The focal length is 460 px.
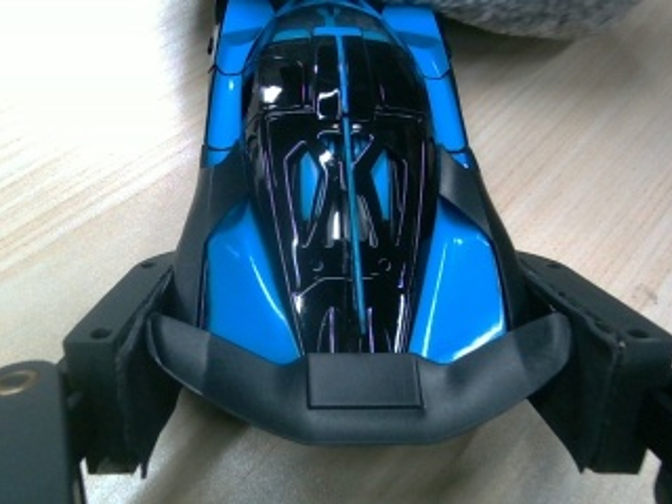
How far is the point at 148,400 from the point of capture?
68 millimetres

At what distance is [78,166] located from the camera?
0.13 metres

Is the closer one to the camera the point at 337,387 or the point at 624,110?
the point at 337,387

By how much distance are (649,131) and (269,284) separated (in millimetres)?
141

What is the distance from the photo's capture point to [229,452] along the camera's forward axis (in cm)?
9.3

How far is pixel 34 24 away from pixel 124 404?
0.533 feet

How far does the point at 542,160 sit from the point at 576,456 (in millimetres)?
94

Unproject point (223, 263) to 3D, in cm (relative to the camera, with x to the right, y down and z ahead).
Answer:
(-1.9, 0.2, 7.6)

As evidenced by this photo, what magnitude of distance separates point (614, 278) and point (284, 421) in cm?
10.1

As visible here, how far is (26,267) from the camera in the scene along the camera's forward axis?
109mm

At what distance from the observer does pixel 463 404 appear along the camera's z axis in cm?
6.4

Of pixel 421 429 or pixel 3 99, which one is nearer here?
pixel 421 429

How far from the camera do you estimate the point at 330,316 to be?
73 millimetres

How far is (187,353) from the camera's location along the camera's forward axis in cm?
6.2

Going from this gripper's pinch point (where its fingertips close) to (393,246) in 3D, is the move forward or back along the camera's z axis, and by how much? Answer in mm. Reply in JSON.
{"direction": "back", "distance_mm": 35}

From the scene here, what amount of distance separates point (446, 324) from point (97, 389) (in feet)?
0.17

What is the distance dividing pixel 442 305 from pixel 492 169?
7.6 cm

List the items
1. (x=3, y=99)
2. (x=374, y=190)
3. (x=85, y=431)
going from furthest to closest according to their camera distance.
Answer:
1. (x=3, y=99)
2. (x=374, y=190)
3. (x=85, y=431)

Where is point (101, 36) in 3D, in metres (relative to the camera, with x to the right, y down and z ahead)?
(-0.083, -0.077, 0.155)

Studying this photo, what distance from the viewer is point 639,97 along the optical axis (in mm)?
160

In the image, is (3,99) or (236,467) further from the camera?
(3,99)

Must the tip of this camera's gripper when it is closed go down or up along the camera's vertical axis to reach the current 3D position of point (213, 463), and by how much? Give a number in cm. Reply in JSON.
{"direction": "down", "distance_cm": 3.6}

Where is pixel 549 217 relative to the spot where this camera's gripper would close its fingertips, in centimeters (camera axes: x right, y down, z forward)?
(5.8, -1.7, 1.7)

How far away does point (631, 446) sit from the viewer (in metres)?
0.07

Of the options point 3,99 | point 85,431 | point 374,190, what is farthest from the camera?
point 3,99

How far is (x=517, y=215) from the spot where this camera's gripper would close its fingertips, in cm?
5.5

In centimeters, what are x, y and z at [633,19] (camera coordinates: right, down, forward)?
(11.3, -8.9, 18.2)
